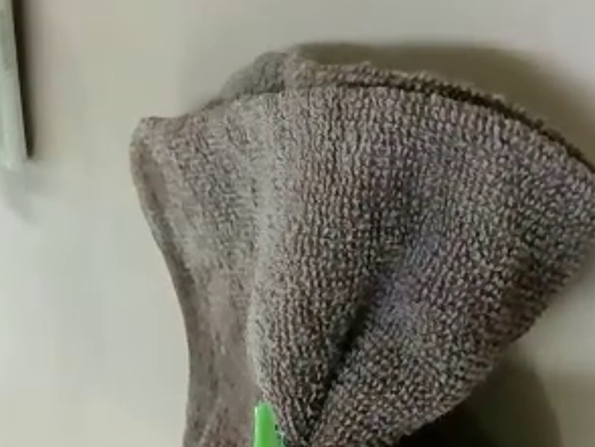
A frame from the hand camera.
distance camera point (x=513, y=35)
Answer in millimetres. Return JSON.
Answer:
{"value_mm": 143}
is the cloth at (x=381, y=251) more distant from the lens than point (x=118, y=15)
Return JSON.
Answer:
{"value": false}
